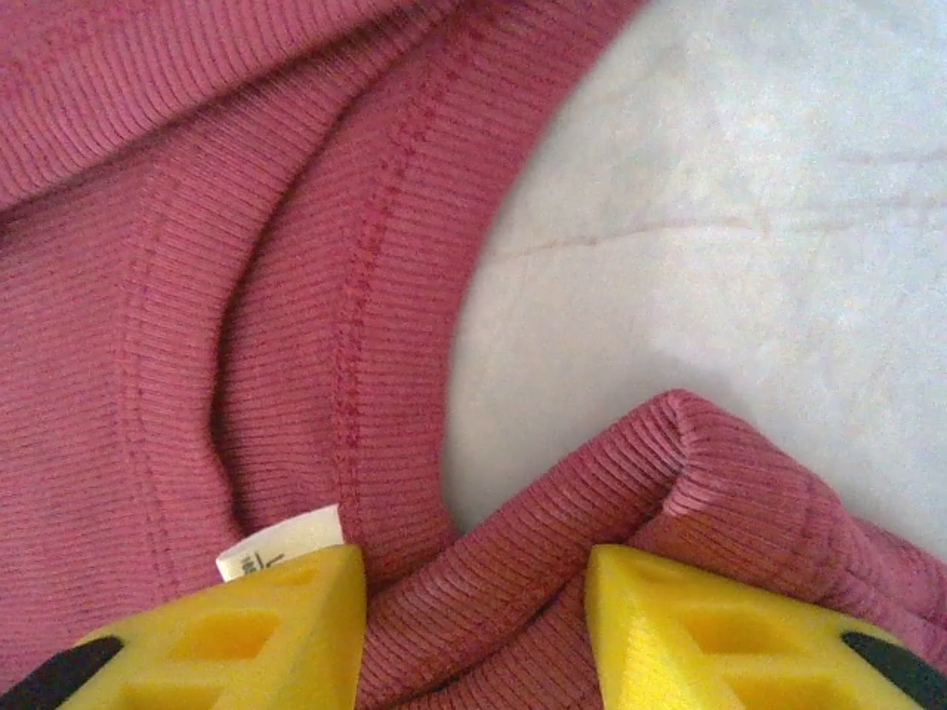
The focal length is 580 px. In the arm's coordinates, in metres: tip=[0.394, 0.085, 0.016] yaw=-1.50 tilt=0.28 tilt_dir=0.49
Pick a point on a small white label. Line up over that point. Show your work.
Small white label: pixel (314, 531)
Where the gripper would land: (475, 576)
Error right in the image ≈ -0.025 m
Error up in the image ≈ 0.008 m
Image right, in the arm's axes = (cos(yaw), sin(yaw)) = (cos(-1.50), sin(-1.50)) = (0.071, -0.997)
Image up, in the arm's axes = (-sin(yaw), cos(yaw)) = (0.997, 0.071)
Move = error right × image right + error up × image up = -0.025 × (0.071, -0.997) + 0.008 × (0.997, 0.071) = (0.006, 0.025) m
Goal = tip + move = (0.394, 0.085) + (0.006, 0.025) = (0.400, 0.110) m
Distance to move = √(0.006² + 0.025²) = 0.026 m
Lined up before moving (within 0.02 m)? 0.026 ≥ 0.02, so no
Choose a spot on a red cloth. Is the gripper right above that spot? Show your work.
Red cloth: pixel (252, 188)
Where the gripper would land: (475, 576)
Error right in the image ≈ -0.034 m
Error up in the image ≈ 0.061 m
Image right, in the arm's axes = (cos(yaw), sin(yaw)) = (cos(-1.50), sin(-1.50)) = (0.071, -0.997)
Image up, in the arm's axes = (-sin(yaw), cos(yaw)) = (0.997, 0.071)
Move = error right × image right + error up × image up = -0.034 × (0.071, -0.997) + 0.061 × (0.997, 0.071) = (0.058, 0.038) m
Goal = tip + move = (0.394, 0.085) + (0.058, 0.038) = (0.452, 0.123) m
Distance to move = √(0.058² + 0.038²) = 0.069 m
Lined up (within 0.02 m)? 0.069 ≥ 0.02, so no
